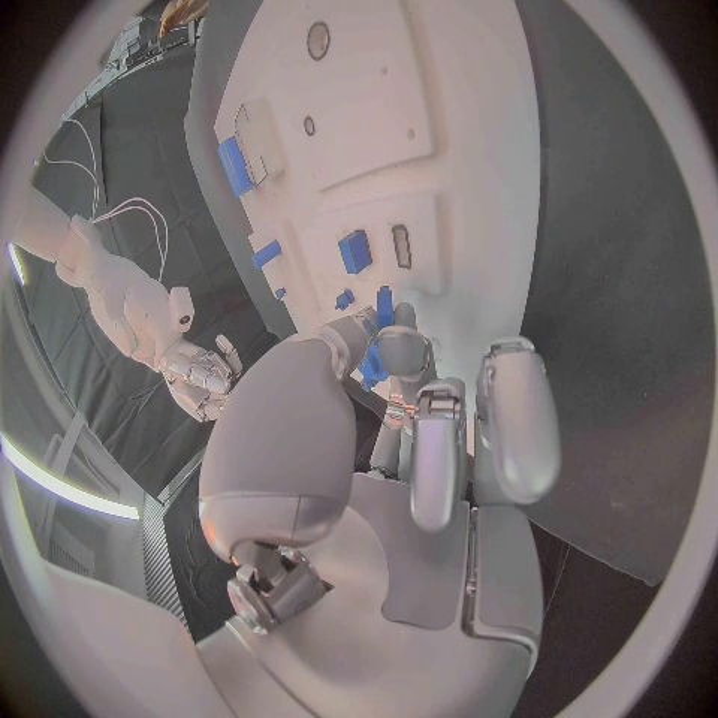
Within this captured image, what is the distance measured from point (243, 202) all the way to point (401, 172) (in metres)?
0.31

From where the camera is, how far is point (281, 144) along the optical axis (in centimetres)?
13.9

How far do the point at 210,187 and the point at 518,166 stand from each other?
0.60 meters

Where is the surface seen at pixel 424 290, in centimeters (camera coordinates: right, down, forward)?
(4.1, -3.8, 13.0)

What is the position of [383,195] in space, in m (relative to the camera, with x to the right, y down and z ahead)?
(0.013, -0.085, 0.113)

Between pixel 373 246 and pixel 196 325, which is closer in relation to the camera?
pixel 373 246

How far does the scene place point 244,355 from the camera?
1.16 meters

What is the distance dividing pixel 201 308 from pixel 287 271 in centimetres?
93.8

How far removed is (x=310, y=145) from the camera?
4.62 inches

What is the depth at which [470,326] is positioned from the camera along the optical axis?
4.93 inches

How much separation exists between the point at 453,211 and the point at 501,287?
4.2 centimetres

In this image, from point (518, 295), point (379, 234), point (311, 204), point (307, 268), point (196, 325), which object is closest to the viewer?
point (518, 295)

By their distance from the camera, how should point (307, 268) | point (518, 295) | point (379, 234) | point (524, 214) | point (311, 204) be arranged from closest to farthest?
1. point (524, 214)
2. point (518, 295)
3. point (379, 234)
4. point (311, 204)
5. point (307, 268)

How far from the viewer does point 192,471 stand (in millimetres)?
892

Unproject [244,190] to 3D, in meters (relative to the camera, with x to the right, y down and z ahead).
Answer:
(-0.147, -0.170, 0.195)

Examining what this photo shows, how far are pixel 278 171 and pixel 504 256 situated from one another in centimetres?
19.9

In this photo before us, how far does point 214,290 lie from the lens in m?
0.88

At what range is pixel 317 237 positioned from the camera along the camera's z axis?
0.18 metres

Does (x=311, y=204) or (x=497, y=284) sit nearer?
(x=497, y=284)

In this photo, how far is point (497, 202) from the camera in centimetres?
7.3

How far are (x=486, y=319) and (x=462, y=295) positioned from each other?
0.77 inches

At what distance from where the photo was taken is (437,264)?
0.363 ft

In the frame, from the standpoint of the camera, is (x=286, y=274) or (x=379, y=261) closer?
(x=379, y=261)
